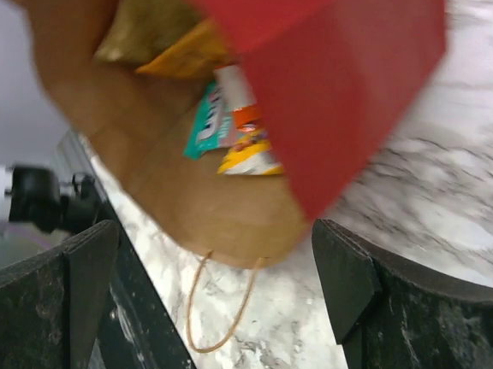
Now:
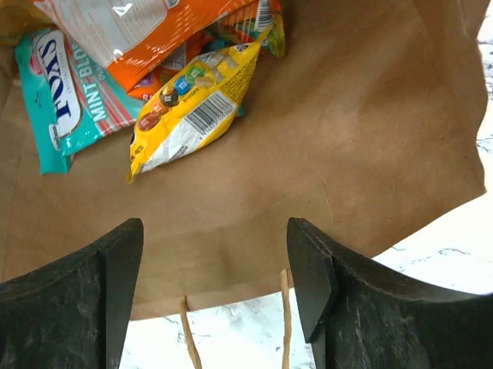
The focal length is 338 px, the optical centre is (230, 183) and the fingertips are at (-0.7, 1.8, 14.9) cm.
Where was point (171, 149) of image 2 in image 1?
[245, 167]
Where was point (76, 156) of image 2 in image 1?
[205, 153]
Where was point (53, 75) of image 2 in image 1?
[214, 105]
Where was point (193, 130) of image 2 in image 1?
[262, 162]
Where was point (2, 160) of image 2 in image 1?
[171, 140]
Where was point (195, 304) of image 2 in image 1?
[217, 258]
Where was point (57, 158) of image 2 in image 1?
[193, 149]
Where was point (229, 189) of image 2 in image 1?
[268, 205]
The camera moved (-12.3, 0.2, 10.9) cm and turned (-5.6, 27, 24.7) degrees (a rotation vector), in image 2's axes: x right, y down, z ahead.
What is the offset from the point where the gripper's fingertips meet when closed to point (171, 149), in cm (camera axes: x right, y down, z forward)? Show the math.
Same point in image 1: (245, 167)
Lens distortion: small
Corrected for the turn = (245, 167) rotated by (5.6, -27, -24.7) degrees = (64, 162)
Parallax in x = 64 - 171 = -107 px
Pixels from centre = 64 - 230 = -166 px
Depth = (focal length * move right - pixels from centre * move ahead) / parallax = (338 * (-12.3) - (-166) * 10.9) / (-107) = (-4157.4 - (-1809.4)) / (-107) = -2348 / (-107) = 21.9 cm
Right of the camera = (x - centre x) * depth / focal length = (171 - 230) * 21.9 / 338 = -3.8 cm
Down from the camera = (y - centre y) * depth / focal length = (149 - 183) * 21.9 / 338 = -2.2 cm
From the fingertips = (right, down, depth) - fingertips = (-3.8, -2.2, 21.9) - (-0.7, 1.8, 14.9) = (-3.1, -4.0, 7.0) cm
Between the fingers? no
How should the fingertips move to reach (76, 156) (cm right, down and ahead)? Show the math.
Same point in image 1: (205, 153)
Lens distortion: small
Corrected for the turn = (205, 153) rotated by (5.6, -27, -24.7) degrees = (8, 166)
Parallax in x = 8 - 76 = -68 px
Pixels from centre = 8 - 230 = -222 px
Depth = (focal length * move right - pixels from centre * move ahead) / parallax = (338 * (-12.3) - (-222) * 10.9) / (-68) = (-4157.4 - (-2419.8)) / (-68) = -1737.6 / (-68) = 25.6 cm
Right of the camera = (x - centre x) * depth / focal length = (76 - 230) * 25.6 / 338 = -11.7 cm
Down from the camera = (y - centre y) * depth / focal length = (156 - 183) * 25.6 / 338 = -2.0 cm
From the fingertips = (right, down, depth) - fingertips = (-11.7, -2.0, 25.6) - (-0.7, 1.8, 14.9) = (-11.0, -3.8, 10.7) cm
Between the fingers? no
